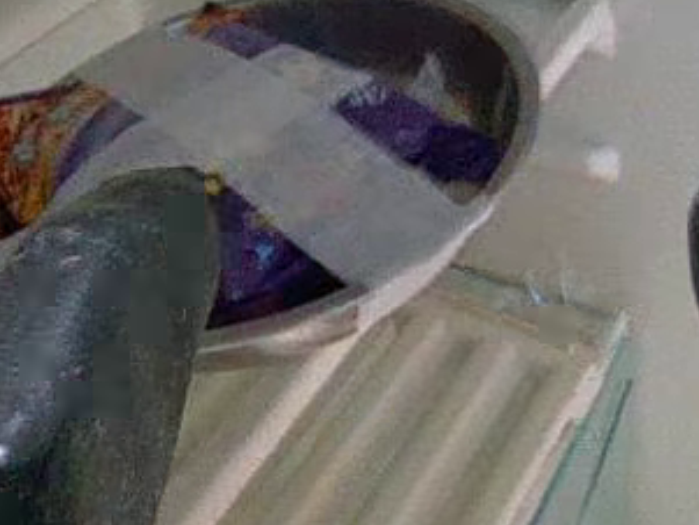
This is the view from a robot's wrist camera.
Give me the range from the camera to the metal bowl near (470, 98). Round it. around 0.26 m
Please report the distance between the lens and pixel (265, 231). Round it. around 0.22 m
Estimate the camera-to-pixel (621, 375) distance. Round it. around 0.46 m
